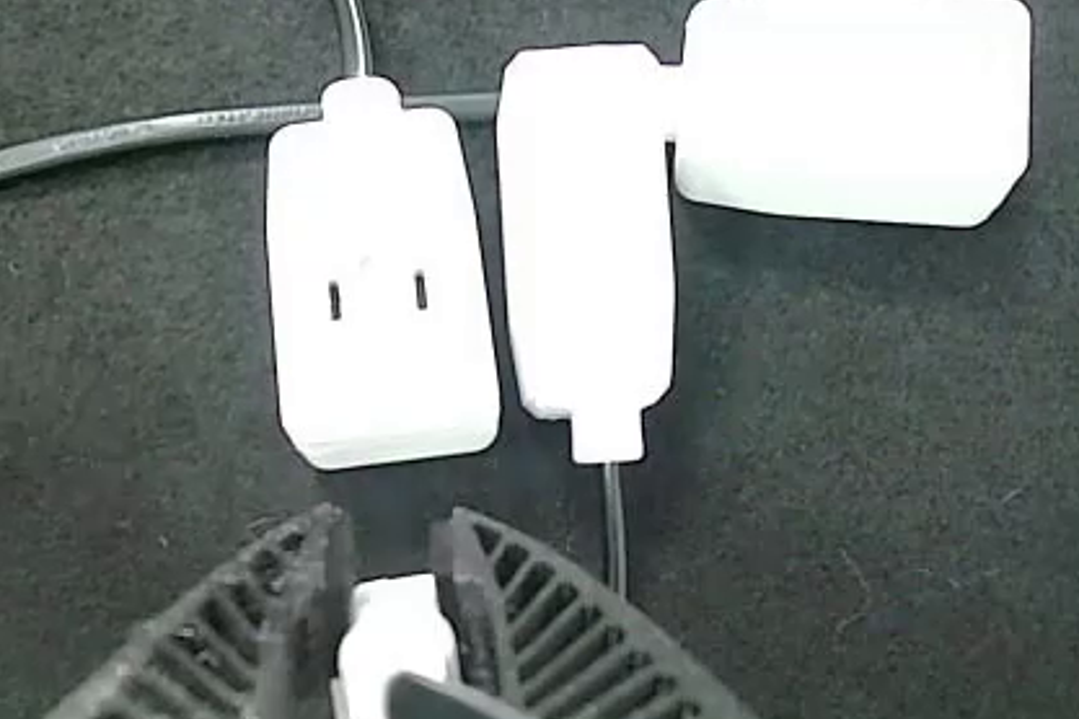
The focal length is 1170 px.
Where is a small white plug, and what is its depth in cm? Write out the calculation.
Position in the image: (583, 109)
Opposite edges: (580, 48), (594, 462)
Size in pixels = √((594 − 580)² + (462 − 48)²) = 414 px
True size ≈ 5.6 cm
Distance from the camera = focal length × true size / size in pixels = 1170 × 5.6 / 414 = 15.8 cm
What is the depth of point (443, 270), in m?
0.161
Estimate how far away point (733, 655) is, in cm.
17.1
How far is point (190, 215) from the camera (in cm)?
18.6
